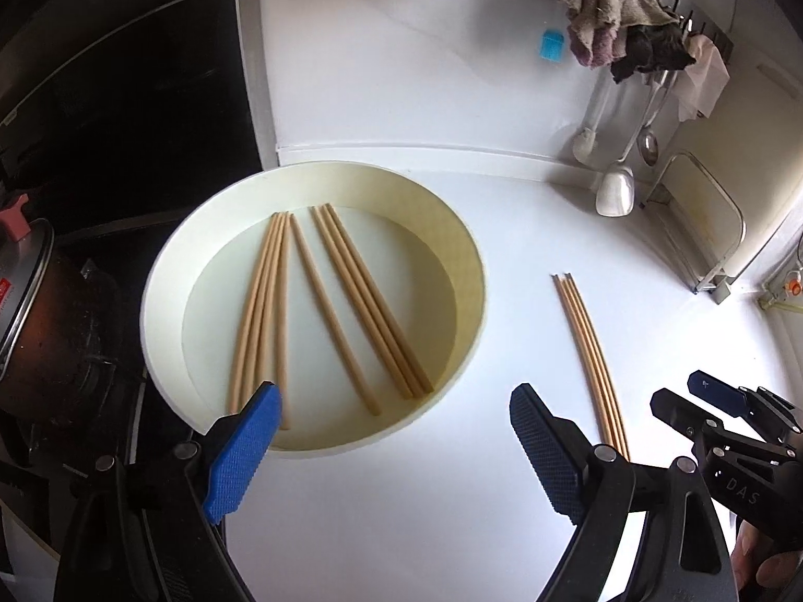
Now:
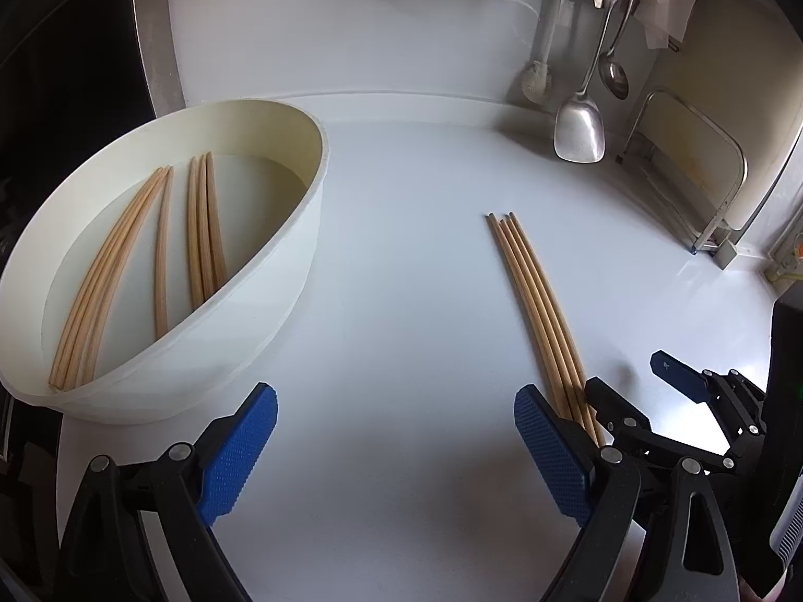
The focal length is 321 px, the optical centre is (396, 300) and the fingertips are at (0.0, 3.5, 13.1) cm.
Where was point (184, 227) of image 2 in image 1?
[334, 269]
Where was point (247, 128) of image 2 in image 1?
[367, 190]
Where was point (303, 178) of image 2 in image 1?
[426, 241]
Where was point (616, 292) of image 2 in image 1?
[638, 335]
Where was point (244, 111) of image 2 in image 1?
[365, 176]
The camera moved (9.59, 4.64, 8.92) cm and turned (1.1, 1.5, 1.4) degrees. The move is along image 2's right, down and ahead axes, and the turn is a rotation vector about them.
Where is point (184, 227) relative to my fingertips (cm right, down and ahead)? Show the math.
Match in image 1: (334, 269)
Lens distortion: too large to triangulate
Depth ≈ 19.6 cm
Right of the camera ≈ -15.7 cm
Down from the camera ≈ -5.4 cm
From the fingertips = (right, down, depth) − fingertips = (-15.7, -5.4, 19.6) − (0.0, 3.5, 13.1) = (-15.7, -8.9, 6.5) cm
Between the fingers? no
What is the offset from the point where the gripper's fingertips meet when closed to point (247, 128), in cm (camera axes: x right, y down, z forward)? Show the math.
Match in image 1: (367, 190)
Lens distortion: too large to triangulate
Depth ≈ 23.9 cm
Right of the camera ≈ -13.5 cm
Down from the camera ≈ -15.6 cm
From the fingertips = (right, down, depth) − fingertips = (-13.5, -15.6, 23.9) − (0.0, 3.5, 13.1) = (-13.5, -19.1, 10.8) cm
Between the fingers? no
